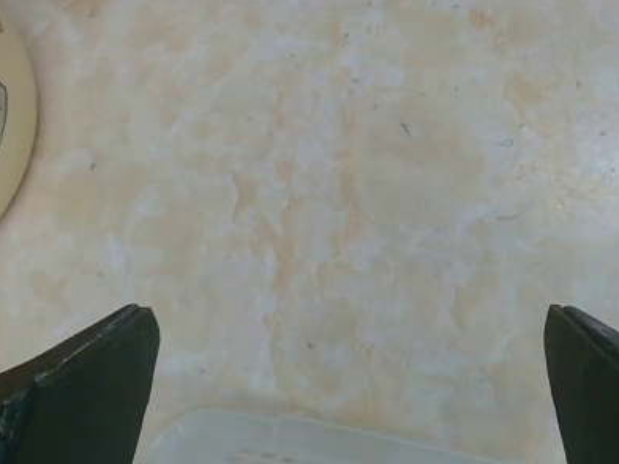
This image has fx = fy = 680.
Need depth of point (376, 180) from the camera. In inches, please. The camera is 13.8in from point (376, 180).
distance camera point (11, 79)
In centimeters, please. Estimated at 37.3cm.
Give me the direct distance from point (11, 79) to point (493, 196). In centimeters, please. About 26.1cm apart.
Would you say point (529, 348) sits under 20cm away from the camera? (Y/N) N.
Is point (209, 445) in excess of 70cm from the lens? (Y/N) N.
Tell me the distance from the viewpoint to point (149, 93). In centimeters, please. Somewhere near 39.8cm.
